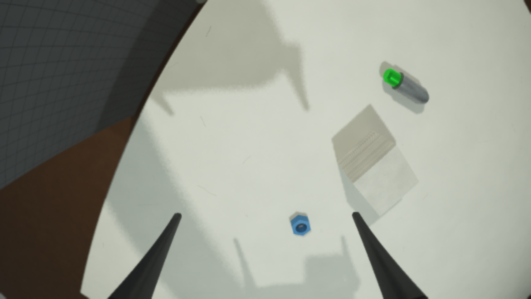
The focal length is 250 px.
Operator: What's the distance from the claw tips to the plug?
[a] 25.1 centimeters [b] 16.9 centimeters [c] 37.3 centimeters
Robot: b
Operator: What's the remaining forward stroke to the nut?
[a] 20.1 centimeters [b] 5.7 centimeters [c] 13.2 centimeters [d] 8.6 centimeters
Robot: d
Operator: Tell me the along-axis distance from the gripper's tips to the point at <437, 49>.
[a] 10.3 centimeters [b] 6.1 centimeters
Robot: a
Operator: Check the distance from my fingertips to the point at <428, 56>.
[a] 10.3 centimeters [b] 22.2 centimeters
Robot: b
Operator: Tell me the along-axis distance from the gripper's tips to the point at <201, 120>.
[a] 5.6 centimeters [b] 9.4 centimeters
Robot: b
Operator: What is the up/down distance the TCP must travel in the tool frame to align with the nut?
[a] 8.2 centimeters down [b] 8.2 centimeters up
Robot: a
